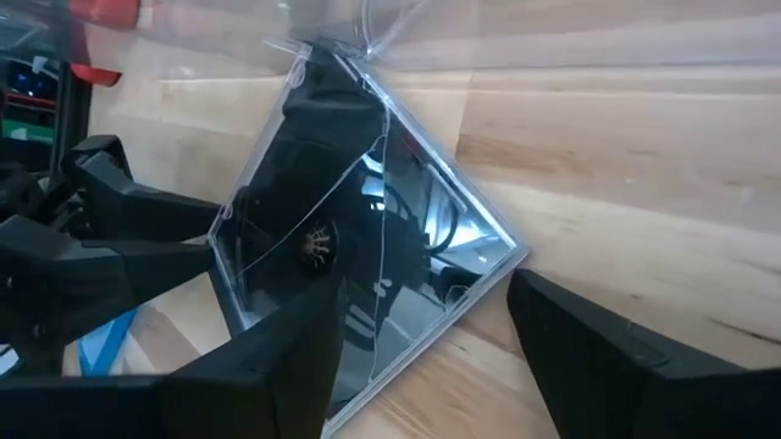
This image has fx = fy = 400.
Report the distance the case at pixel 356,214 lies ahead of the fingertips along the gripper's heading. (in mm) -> 36
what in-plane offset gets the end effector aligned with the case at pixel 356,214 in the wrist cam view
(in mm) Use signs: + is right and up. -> (-24, 9)
